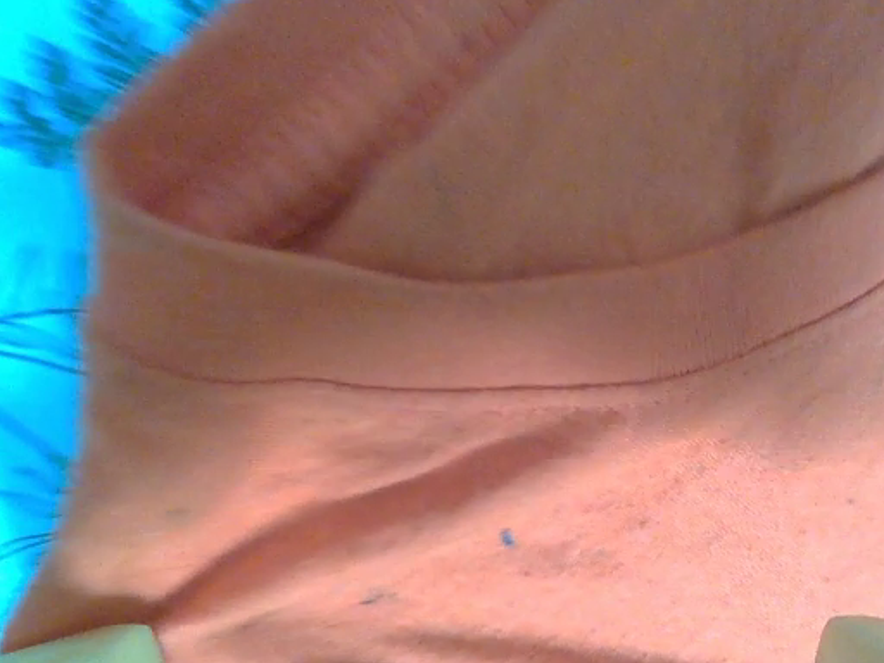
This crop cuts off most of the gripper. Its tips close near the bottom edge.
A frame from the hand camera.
How far in front of the end effector tip, along its axis, is the orange t-shirt at (472, 546)? 2 cm
